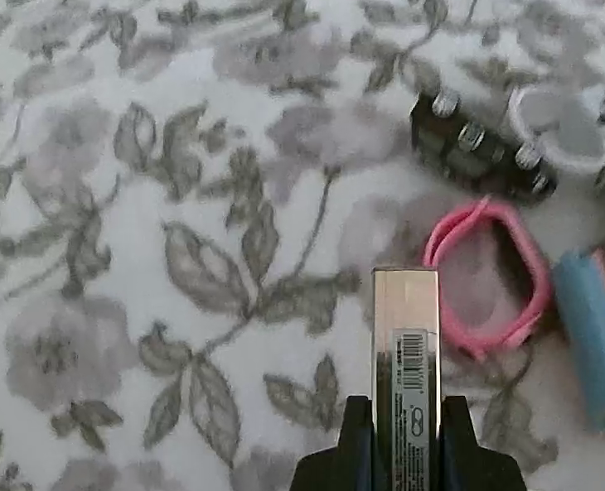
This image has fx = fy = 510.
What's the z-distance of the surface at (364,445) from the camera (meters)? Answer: 0.098 meters
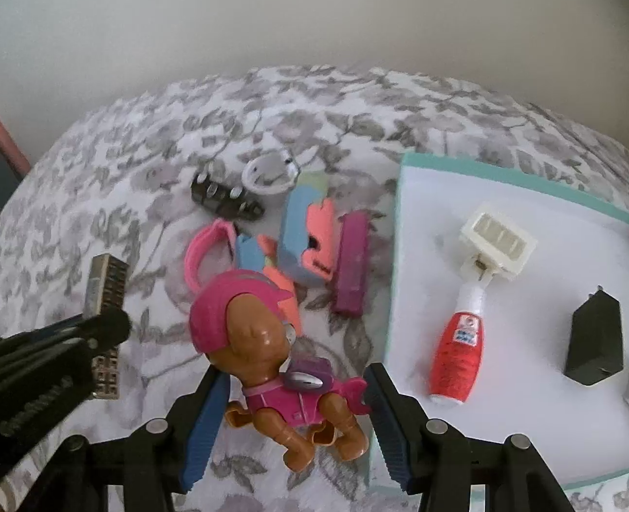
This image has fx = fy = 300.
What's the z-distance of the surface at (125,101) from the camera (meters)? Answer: 0.520 meters
